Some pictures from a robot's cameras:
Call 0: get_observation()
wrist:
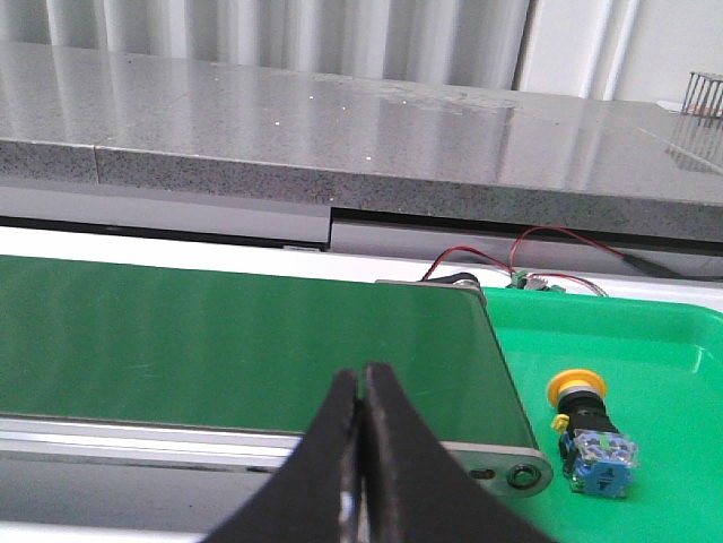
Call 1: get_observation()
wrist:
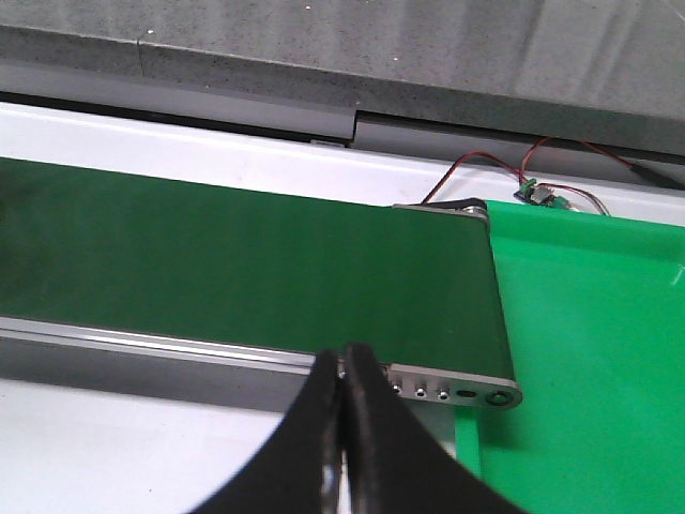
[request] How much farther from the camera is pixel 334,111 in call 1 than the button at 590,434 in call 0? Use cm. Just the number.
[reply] 23
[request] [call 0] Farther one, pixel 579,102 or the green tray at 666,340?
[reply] pixel 579,102
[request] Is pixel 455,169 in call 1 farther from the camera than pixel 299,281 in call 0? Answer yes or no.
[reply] Yes
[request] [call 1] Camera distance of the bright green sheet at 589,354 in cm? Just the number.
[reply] 41
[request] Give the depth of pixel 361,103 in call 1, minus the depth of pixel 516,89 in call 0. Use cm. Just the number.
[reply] -57
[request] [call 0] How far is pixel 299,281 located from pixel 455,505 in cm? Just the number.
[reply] 32
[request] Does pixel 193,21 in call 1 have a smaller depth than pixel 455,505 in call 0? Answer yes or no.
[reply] No
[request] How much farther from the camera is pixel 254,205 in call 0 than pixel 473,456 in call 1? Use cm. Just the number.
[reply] 24
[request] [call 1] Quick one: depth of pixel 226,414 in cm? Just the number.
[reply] 35
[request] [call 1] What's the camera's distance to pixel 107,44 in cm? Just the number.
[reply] 52
